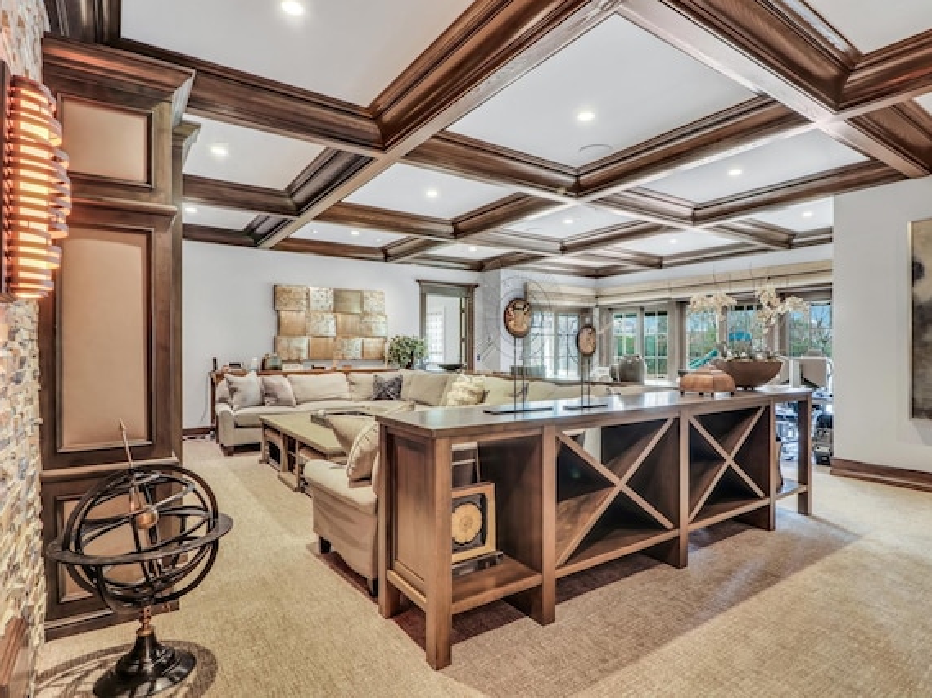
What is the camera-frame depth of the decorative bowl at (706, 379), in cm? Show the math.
Opposite edges: (678, 382), (734, 382)
Physical size across the view ≈ 35.3 cm
Size in pixels = 734 - 678 = 56 px
Focal length ≈ 510 px
Distance from the camera = focal length · physical size / size in pixels = 510 · 35.3 / 56 = 321.5 cm
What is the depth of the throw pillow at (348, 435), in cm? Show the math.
Opposite edges: (326, 420), (374, 420)
Physical size across the view ≈ 26.7 cm
Size in pixels = 374 - 326 = 48 px
Distance from the camera = focal length · physical size / size in pixels = 510 · 26.7 / 48 = 283.7 cm
